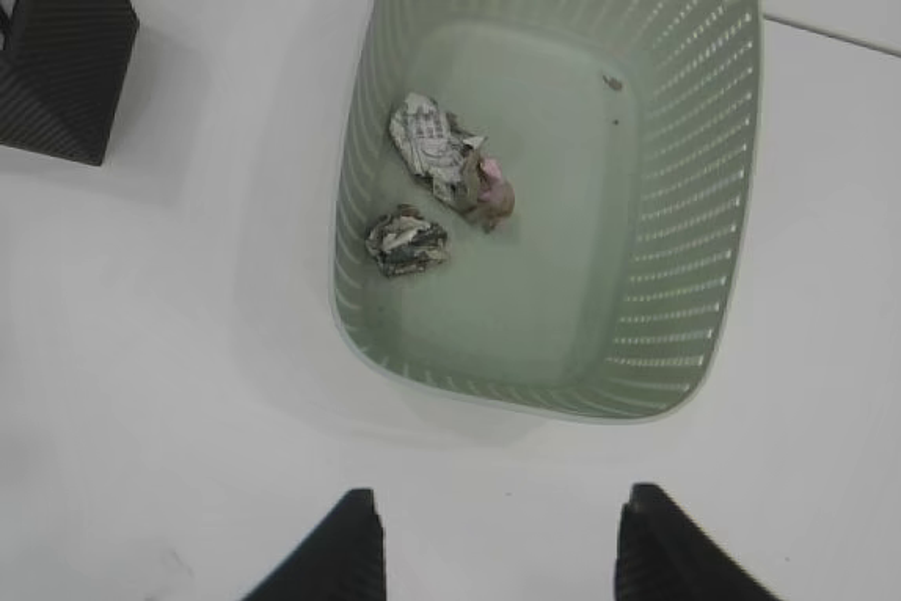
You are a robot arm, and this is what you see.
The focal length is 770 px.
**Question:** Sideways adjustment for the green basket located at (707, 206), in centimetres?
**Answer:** For the green basket located at (707, 206): 9.5 cm right.

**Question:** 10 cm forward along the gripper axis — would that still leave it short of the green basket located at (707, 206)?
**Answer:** yep

